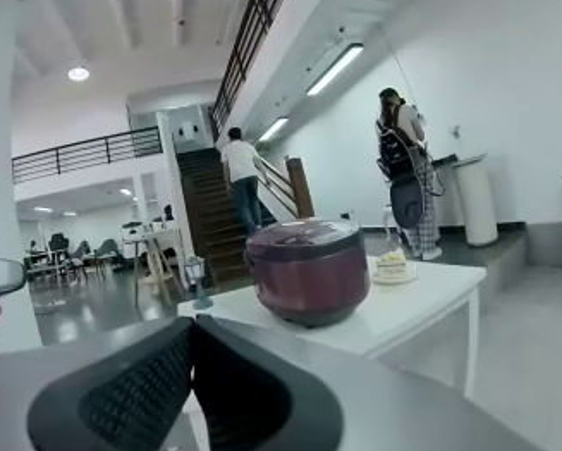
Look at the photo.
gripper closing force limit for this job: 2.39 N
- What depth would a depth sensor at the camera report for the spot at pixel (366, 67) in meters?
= 3.25
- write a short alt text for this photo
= a gripper's view of a dark red rice cooker on a white table, with people and a staircase behind it.
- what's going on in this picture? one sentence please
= a gripper points toward a white table with a rice cooker and a slice of cake on it, while one person is on the stairs and another with a backpack stands near the wall in a bright, open indoor space.
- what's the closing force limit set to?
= 2.39 N
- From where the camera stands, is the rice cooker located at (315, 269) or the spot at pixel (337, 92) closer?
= rice cooker located at (315, 269)
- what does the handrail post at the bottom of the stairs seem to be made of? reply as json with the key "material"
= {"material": "wood"}
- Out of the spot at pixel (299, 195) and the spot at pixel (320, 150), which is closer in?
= spot at pixel (299, 195)
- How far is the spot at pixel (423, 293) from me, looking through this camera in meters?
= 0.69
